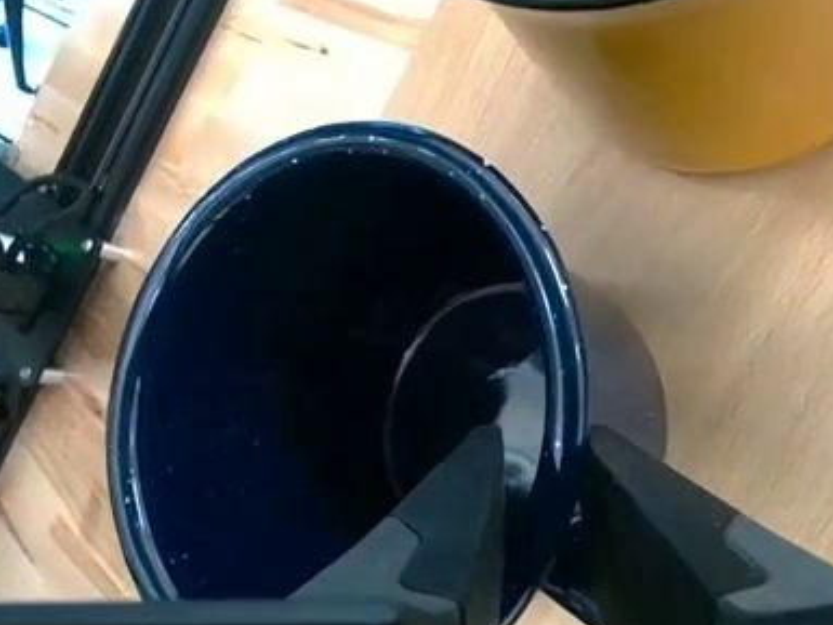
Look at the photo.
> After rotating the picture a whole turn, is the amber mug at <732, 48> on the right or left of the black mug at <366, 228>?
Right.
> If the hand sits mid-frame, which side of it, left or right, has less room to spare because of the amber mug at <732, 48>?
Right.
